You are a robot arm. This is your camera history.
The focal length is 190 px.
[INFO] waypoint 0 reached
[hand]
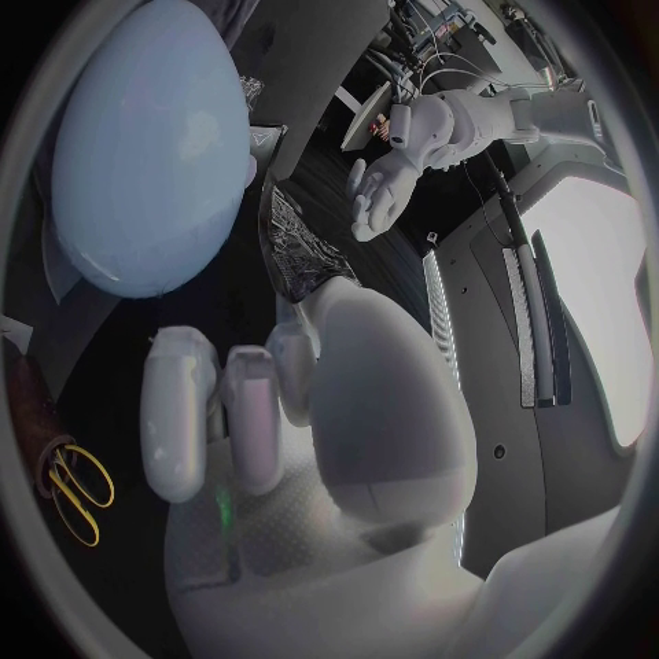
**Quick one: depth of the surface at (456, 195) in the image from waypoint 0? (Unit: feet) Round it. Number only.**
7

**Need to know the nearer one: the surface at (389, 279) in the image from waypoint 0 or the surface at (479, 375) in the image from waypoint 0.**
surface at (479, 375) in the image from waypoint 0

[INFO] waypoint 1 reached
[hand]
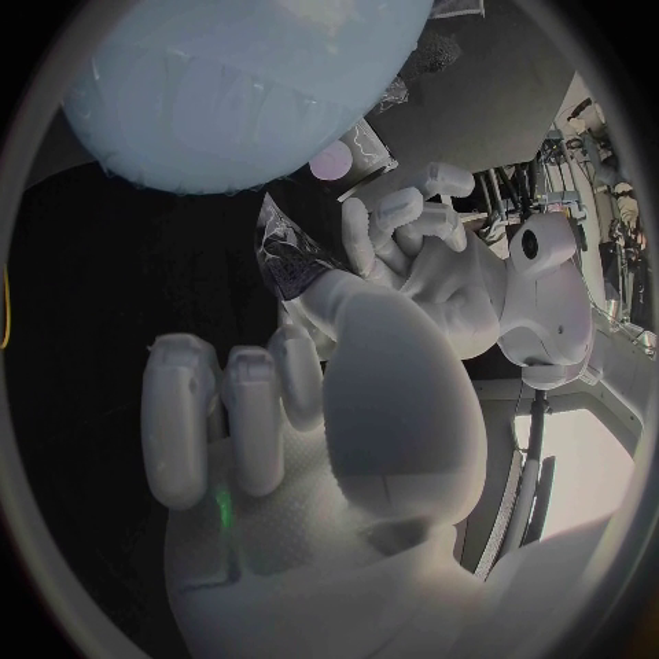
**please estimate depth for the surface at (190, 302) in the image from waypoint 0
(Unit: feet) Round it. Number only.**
2

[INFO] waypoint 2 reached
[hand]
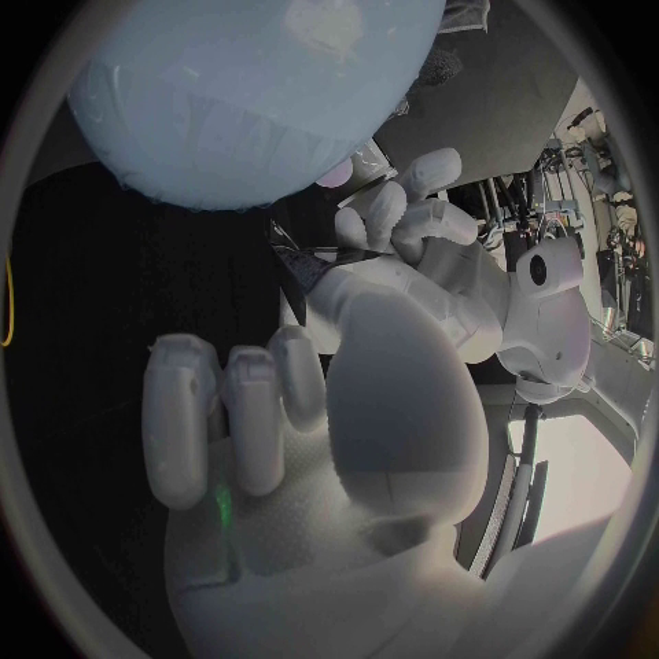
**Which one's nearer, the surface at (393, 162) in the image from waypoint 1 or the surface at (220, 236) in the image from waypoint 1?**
surface at (393, 162) in the image from waypoint 1

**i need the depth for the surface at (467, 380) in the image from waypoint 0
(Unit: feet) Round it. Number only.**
4

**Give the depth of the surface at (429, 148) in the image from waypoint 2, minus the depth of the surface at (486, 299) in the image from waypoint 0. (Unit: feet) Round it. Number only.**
-4

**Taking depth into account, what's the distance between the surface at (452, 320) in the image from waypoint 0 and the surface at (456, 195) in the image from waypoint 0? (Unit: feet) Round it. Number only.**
6

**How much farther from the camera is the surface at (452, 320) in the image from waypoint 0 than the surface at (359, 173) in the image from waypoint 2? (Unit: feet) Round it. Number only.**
5

